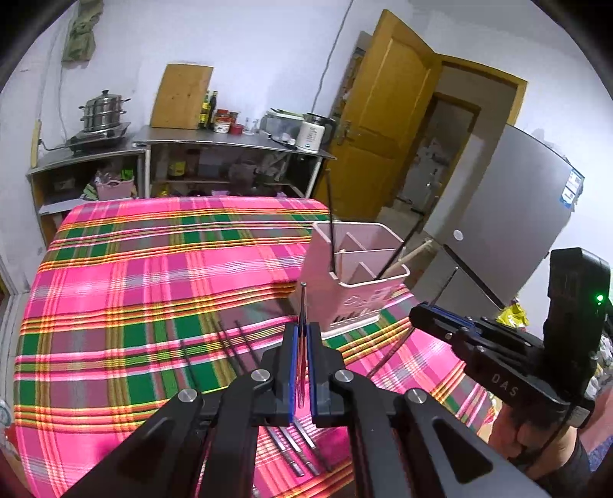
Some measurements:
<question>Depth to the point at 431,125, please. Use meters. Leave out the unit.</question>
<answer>2.749</answer>
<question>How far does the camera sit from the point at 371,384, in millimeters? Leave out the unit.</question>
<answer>73</answer>
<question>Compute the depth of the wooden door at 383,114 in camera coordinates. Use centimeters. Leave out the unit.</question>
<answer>140.3</answer>
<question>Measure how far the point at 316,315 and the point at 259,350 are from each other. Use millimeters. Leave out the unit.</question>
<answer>93</answer>
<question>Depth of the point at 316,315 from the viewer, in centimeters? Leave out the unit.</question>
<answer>32.9</answer>
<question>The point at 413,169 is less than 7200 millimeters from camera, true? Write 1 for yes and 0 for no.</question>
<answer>1</answer>
